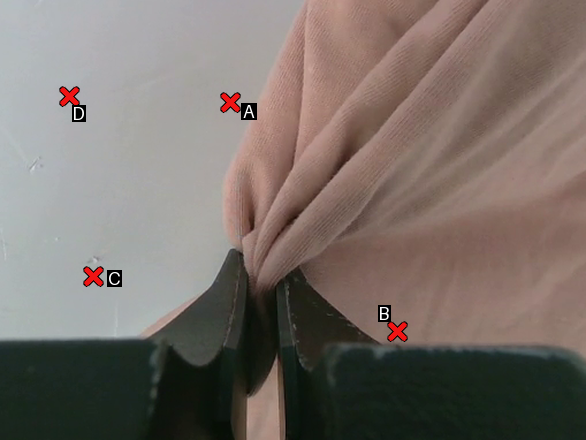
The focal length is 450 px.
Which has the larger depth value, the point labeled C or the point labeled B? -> point labeled C
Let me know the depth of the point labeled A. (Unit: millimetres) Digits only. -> 313
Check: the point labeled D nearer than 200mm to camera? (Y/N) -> N.
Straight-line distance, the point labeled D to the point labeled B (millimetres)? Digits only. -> 208
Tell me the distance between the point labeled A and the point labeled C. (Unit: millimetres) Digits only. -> 161
